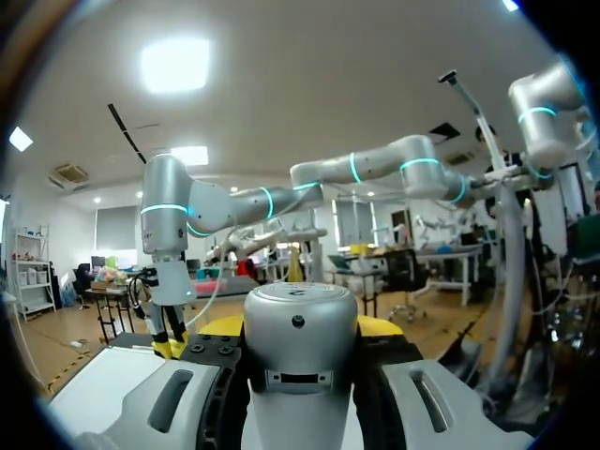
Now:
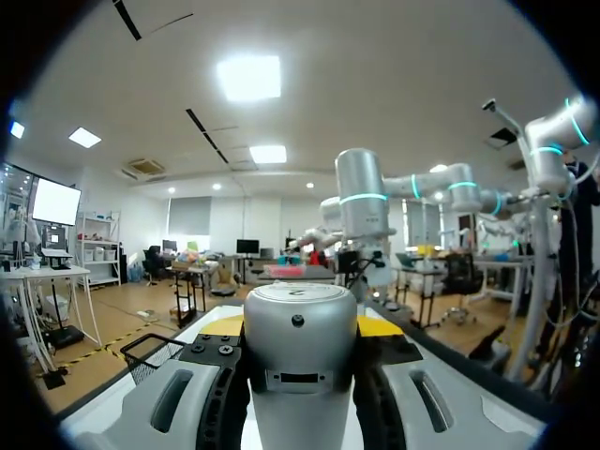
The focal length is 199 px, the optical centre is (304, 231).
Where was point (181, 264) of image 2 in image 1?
[99, 285]
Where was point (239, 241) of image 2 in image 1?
hidden
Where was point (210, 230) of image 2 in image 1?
[136, 243]
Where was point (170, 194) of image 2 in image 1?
[96, 204]
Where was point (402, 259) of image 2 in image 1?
[336, 260]
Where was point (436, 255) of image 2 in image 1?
[371, 253]
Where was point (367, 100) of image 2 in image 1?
[297, 92]
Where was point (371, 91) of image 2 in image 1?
[303, 82]
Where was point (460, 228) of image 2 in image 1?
[394, 224]
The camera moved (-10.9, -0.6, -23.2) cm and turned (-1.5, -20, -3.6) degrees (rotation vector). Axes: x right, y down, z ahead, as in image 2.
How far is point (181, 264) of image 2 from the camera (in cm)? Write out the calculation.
Same point in image 1: (99, 285)
Lens distortion: too large to triangulate
Depth ≈ 190.8 cm
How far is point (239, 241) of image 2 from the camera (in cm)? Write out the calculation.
Same point in image 1: hidden, so can't triangulate
Depth ≈ 467.0 cm
